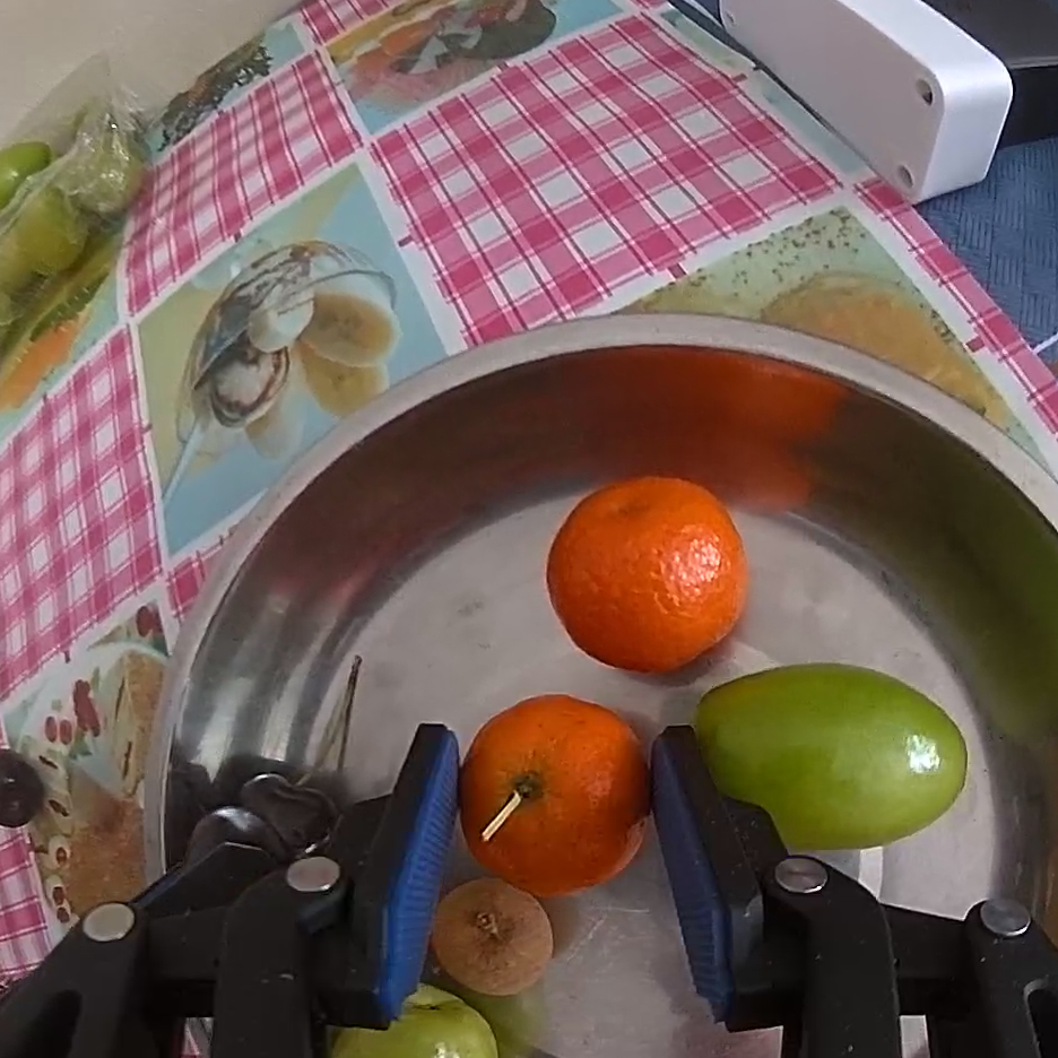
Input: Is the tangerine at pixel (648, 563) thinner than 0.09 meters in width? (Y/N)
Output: Y
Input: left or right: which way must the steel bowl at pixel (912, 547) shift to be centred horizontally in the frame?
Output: left
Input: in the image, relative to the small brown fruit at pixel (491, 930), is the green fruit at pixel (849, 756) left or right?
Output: right
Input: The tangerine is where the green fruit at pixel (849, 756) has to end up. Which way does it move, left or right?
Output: left
